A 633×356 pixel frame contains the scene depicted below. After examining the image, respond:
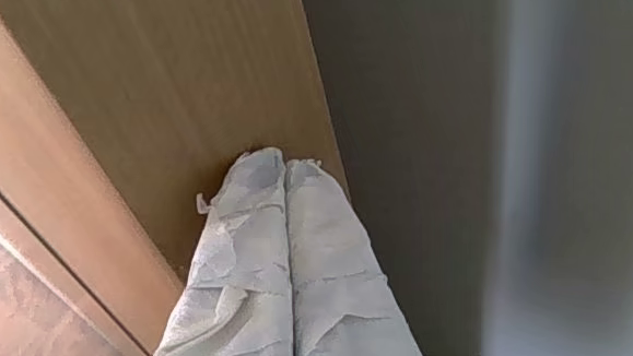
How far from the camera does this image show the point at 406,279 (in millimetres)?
669

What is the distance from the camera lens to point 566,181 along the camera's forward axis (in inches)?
16.13

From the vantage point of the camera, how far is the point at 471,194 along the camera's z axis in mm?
482

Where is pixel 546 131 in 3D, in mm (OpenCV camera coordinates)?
(115, -23, 388)

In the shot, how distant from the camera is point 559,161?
1.314 feet

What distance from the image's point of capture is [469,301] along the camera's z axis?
617 mm

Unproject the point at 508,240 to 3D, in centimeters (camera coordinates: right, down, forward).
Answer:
(12.5, 4.2, 49.8)

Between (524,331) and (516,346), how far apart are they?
39 millimetres

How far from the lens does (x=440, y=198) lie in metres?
0.52

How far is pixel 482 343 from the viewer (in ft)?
2.18

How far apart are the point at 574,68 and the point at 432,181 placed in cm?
17.2

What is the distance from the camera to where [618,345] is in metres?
0.51

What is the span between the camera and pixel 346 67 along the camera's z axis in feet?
1.51

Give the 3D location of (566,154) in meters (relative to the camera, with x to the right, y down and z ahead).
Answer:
(0.127, -0.012, 0.392)
